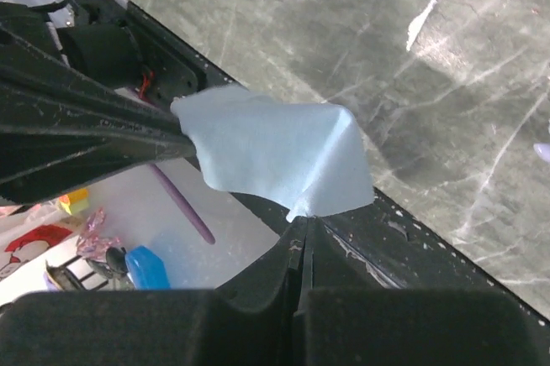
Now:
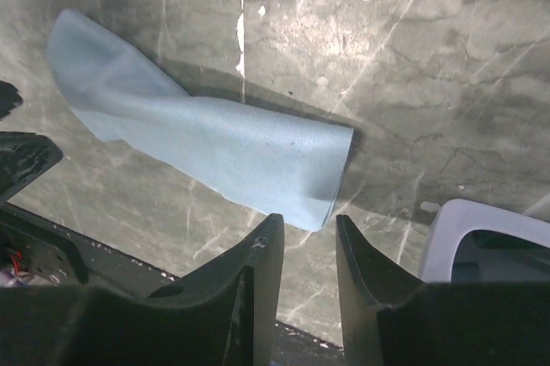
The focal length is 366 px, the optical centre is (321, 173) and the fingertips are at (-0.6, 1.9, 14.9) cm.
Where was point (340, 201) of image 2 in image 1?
[493, 62]
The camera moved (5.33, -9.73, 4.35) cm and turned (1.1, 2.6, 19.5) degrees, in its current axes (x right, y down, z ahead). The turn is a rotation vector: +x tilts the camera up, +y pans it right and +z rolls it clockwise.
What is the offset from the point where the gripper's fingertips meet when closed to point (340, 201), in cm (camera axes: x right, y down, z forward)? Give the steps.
In image 1: (493, 62)
Lens distortion: small
With the camera's turn undone = (493, 62) rotated by (-1.1, -2.6, -19.5) degrees = (428, 24)
Disparity in y = 24 - 201 = -177 px
Pixels from centre = 24 - 173 = -149 px
Depth = (focal length · move down - pixels from centre · move ahead) / disparity = (366 · (-9.73) - (-149) · 4.35) / (-177) = (-3561.18 - (-648.15)) / (-177) = -2913.03 / (-177) = 16.5 cm
Right of the camera = (x - centre x) · depth / focal length = (340 - 321) · 16.5 / 366 = 0.9 cm
Down from the camera = (y - centre y) · depth / focal length = (201 - 173) · 16.5 / 366 = 1.3 cm
Offset = (right, down, depth) - fingertips = (0.9, 1.3, 16.5) - (-0.6, 1.9, 14.9) = (1.5, -0.6, 1.6) cm
Between the fingers? maybe
